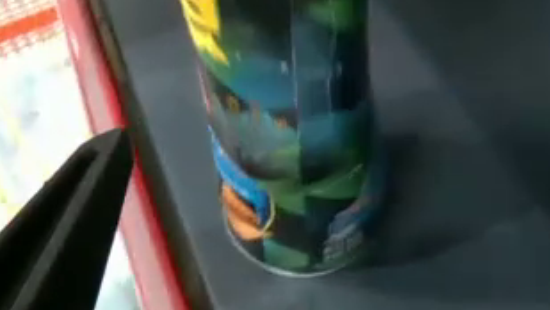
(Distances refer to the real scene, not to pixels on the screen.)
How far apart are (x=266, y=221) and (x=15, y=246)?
4.55 inches

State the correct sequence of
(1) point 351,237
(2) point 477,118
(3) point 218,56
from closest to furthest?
1. (3) point 218,56
2. (1) point 351,237
3. (2) point 477,118

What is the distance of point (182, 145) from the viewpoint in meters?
0.272

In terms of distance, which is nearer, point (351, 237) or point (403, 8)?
point (351, 237)

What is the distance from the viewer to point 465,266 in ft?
0.768

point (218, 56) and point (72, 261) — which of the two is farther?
point (218, 56)

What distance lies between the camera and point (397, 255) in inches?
9.40

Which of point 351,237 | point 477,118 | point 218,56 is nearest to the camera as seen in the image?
point 218,56

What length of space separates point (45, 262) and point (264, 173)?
9.7 centimetres

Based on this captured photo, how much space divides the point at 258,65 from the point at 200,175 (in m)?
0.125

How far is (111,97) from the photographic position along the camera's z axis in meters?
0.288

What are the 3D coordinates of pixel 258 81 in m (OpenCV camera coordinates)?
(-0.004, -0.019, 0.149)

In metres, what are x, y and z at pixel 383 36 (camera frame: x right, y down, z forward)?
(0.059, -0.064, 0.314)

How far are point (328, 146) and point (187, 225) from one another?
0.100m

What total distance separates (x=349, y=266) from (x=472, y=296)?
50mm

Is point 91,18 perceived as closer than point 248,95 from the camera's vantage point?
No

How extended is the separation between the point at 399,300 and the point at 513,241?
57 mm

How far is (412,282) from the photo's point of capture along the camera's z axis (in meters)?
0.232

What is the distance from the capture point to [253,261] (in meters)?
0.240

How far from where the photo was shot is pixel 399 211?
251 mm

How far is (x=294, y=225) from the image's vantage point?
19.8 centimetres

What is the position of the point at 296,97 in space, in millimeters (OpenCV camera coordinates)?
(6, -15, 153)

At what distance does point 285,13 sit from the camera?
132mm
